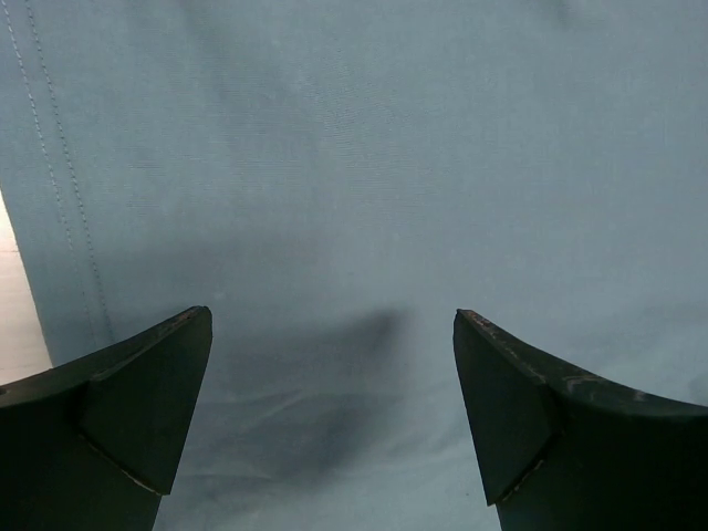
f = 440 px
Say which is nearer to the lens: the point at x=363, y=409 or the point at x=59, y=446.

The point at x=59, y=446.

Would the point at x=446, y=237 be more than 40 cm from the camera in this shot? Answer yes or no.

No.

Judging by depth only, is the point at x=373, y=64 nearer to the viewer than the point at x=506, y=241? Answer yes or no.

Yes.

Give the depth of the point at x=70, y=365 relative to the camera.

Around 9.4 cm.

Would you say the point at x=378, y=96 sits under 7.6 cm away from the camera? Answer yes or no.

No.

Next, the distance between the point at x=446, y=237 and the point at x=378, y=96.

Around 7.3 cm.

